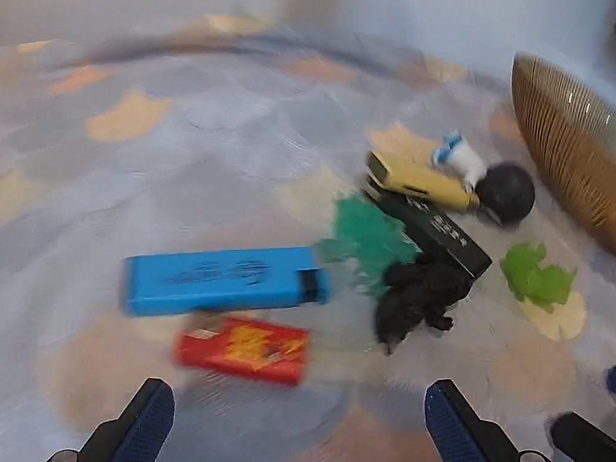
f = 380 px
which way does the dark ball need to move to get to the blue box @ (218, 282)? left or right? Answer: left
If the blue box @ (218, 282) were picked up and set down at the black box @ (440, 233), which way would it have moved across the image: left or right? Answer: right
Please state how far the black toy @ (416, 297) has to travel left/right, up/down and forward/back, in directions relative to the camera, to get to the red box @ (242, 350). (Unit: meters) Answer: left by 0.067, down by 0.018 and back by 0.018
With respect to the image's vertical axis, is the black toy @ (416, 297) displaced down or up from the yellow box @ (419, 182)? Answer: down
Is the red box @ (242, 350) too big across to fit between gripper fingers set to 0.05m? (Y/N) Answer: N
